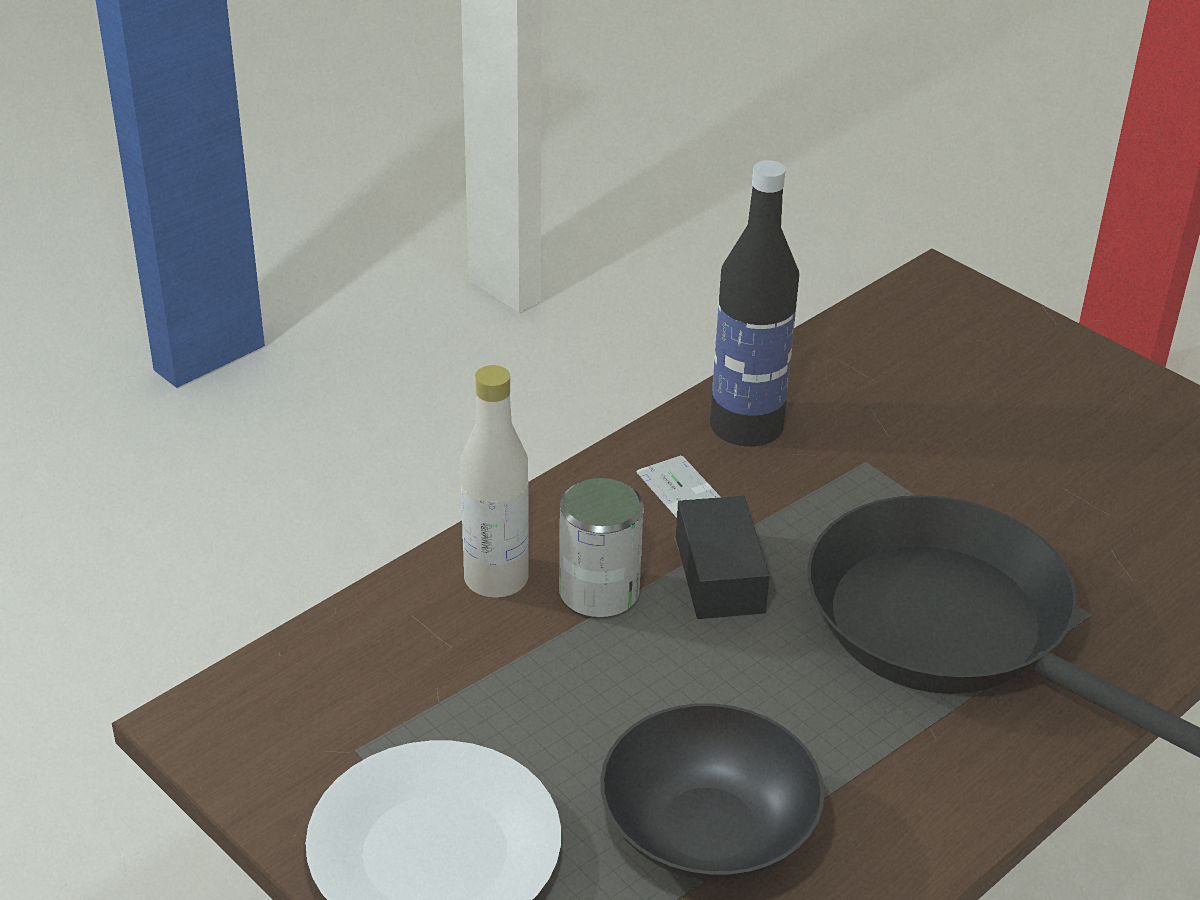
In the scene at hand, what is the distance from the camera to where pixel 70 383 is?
9.940 feet

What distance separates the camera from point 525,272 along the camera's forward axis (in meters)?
3.17

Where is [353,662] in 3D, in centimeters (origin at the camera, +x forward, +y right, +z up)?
(166.3, -21.7, -18.7)

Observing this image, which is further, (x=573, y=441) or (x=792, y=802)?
(x=573, y=441)

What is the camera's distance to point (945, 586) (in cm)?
174.9

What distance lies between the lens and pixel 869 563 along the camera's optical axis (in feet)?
5.81

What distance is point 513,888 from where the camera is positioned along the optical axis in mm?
1457

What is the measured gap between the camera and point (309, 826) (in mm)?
1487

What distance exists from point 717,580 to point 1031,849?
13.97 inches

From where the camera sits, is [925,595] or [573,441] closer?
[925,595]

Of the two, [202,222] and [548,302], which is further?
[548,302]

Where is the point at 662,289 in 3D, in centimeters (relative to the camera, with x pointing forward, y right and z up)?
(327.7, 10.9, 27.9)

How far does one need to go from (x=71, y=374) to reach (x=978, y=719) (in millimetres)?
1883

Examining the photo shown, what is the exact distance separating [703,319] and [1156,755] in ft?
3.67

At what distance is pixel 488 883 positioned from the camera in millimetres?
1471

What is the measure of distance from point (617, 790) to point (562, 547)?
0.26m

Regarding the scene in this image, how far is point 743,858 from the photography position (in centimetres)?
149.4
